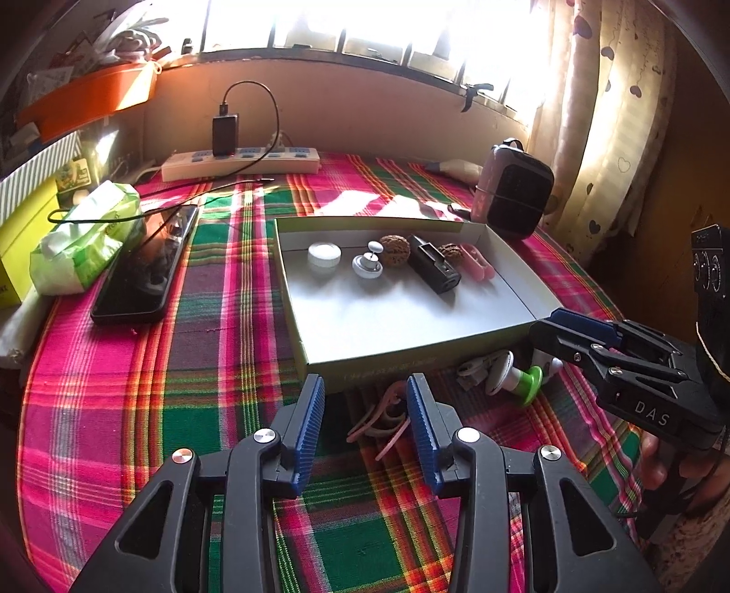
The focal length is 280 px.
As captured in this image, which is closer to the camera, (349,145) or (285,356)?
(285,356)

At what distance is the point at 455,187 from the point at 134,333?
56.5cm

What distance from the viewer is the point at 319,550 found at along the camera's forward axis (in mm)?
99

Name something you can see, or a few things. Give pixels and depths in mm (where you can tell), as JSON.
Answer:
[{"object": "tissue pack", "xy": [87, 237]}, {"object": "phone", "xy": [142, 269], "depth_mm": 182}, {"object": "shallow white box", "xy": [388, 365], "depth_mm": 153}, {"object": "power strip", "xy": [242, 160], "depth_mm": 344}]

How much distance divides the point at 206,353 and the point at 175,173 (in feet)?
1.11

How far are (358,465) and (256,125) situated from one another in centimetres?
57.7

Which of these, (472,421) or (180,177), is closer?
(472,421)

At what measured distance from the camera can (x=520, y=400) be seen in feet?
0.60

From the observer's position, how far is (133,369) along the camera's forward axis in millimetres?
135

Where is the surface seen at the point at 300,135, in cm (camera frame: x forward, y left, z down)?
(47.9, 13.0, -35.2)

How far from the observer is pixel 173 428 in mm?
122

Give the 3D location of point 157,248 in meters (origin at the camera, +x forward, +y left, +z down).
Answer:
(0.202, 0.190, -0.056)

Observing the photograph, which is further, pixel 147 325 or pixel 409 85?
pixel 409 85

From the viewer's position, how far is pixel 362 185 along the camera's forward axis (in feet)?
1.30

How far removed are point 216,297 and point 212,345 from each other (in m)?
0.05

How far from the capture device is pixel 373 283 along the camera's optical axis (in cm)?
23.7

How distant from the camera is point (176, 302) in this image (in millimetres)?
181

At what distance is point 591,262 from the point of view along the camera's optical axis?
2.622 feet
